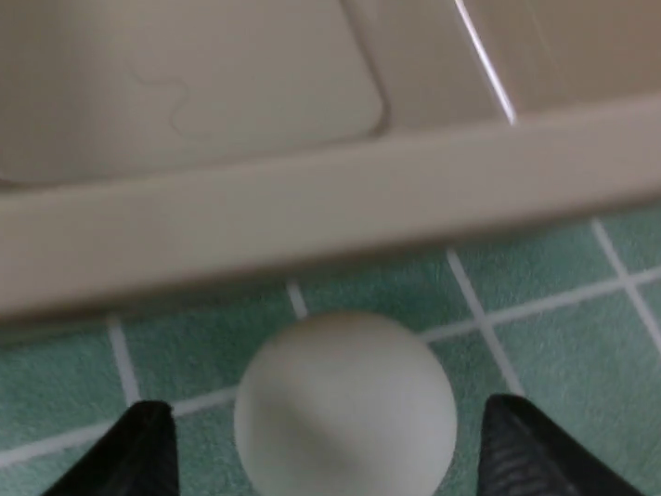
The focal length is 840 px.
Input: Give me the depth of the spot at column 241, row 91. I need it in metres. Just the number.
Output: 0.212
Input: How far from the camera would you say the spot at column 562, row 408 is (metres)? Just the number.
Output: 0.190
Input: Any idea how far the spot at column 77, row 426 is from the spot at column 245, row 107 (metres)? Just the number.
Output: 0.088
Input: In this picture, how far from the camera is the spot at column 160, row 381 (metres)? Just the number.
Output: 0.173
